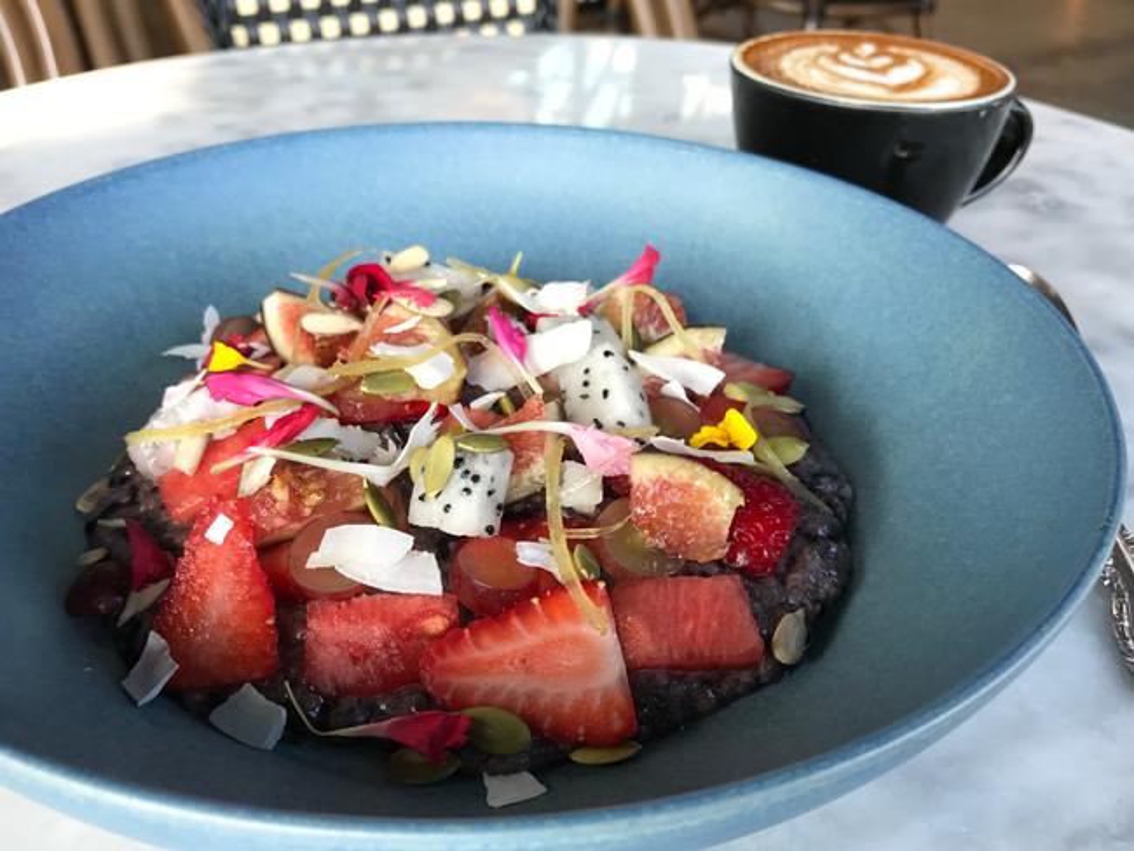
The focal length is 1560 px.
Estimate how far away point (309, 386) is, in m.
0.358
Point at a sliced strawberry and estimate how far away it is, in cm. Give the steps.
Pixel: (539, 670)
Edges: (428, 649), (628, 687)
Size in the image = sqrt((628 - 428)**2 + (687 - 649)**2) = 204 px
Physical size ~ 3.9 cm
Distance = focal length * physical size / size in the image = 1560 * 3.9 / 204 = 29.8 cm
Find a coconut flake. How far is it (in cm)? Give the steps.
Pixel: (379, 558)
Edges: (320, 543), (440, 578)
Size in the image = sqrt((440 - 320)**2 + (578 - 543)**2) = 125 px
Physical size ~ 2.5 cm
Distance = focal length * physical size / size in the image = 1560 * 2.5 / 125 = 31.2 cm
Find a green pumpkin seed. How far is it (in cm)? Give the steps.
Pixel: (419, 768)
Edges: (386, 766), (457, 768)
Size in the image = sqrt((457 - 386)**2 + (768 - 766)**2) = 71 px
Physical size ~ 1.3 cm
Distance = focal length * physical size / size in the image = 1560 * 1.3 / 71 = 28.6 cm
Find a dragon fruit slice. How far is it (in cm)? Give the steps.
Pixel: (604, 384)
Edges: (592, 318), (616, 428)
Size in the image = sqrt((616 - 592)**2 + (428 - 318)**2) = 113 px
Physical size ~ 2.6 cm
Distance = focal length * physical size / size in the image = 1560 * 2.6 / 113 = 35.9 cm
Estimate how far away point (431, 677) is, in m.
0.301
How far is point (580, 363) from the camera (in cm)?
36.3
